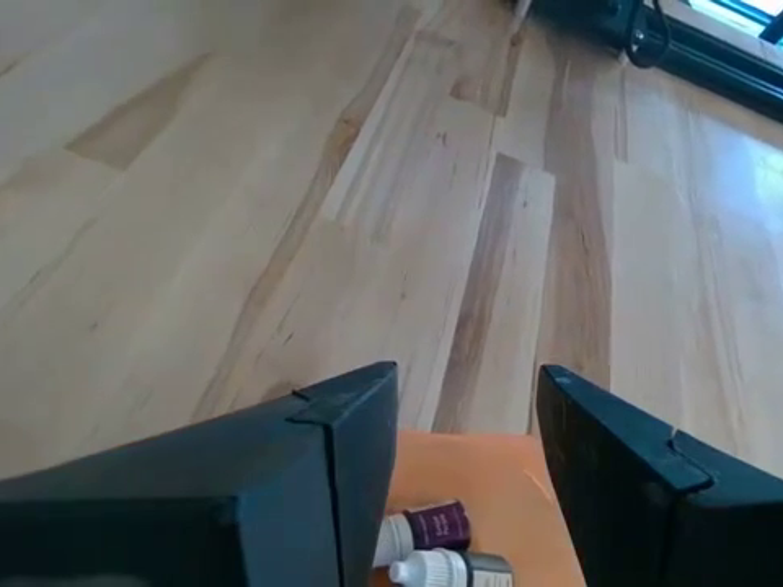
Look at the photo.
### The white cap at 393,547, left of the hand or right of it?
Measured against the claw, the white cap at 393,547 lies left.

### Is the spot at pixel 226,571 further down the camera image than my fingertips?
Yes.

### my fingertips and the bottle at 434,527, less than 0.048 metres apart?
No

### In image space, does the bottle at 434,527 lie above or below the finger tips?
In the image, the bottle at 434,527 is below the finger tips.

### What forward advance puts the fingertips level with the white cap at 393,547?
The approach depth from the fingertips to the white cap at 393,547 is about 0.046 metres.

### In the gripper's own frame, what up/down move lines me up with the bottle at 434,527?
The up/down move of the end effector in its own frame that lines it up with the bottle at 434,527 is 0.092 metres down.

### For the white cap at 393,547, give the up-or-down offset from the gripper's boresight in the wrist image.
In the tool frame, the up-or-down offset from the tool line to the white cap at 393,547 is 0.092 metres down.

